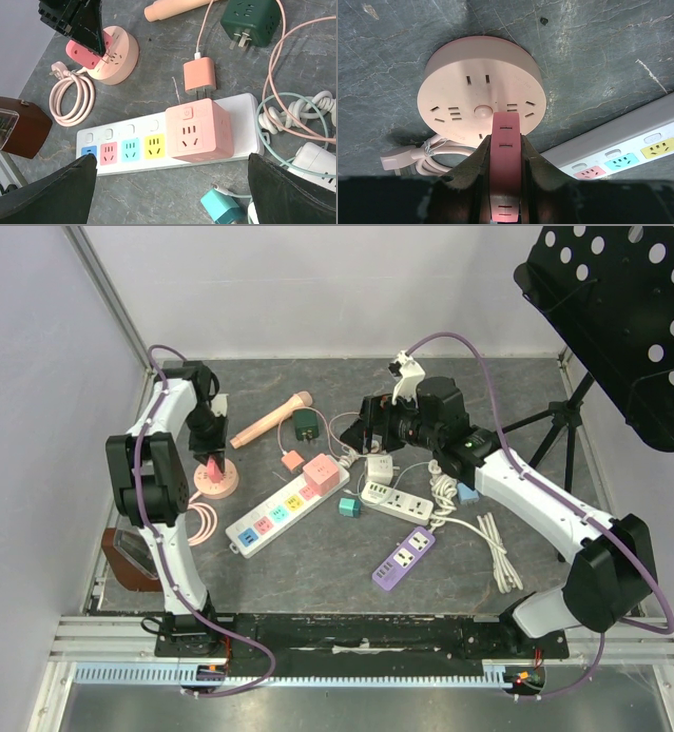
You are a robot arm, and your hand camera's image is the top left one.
> The white power strip at pixel (114, 147): nearer than 70 centimeters to the end effector's fingertips? Return a boolean.
true
> What is the lateral distance, with direction, from the gripper tips to the orange charger at pixel (199, 75)?
3.6 centimeters to the right
> How much farther forward along the tool axis is the pink cube adapter at pixel (199, 129) than the fingertips?
10.9 centimeters
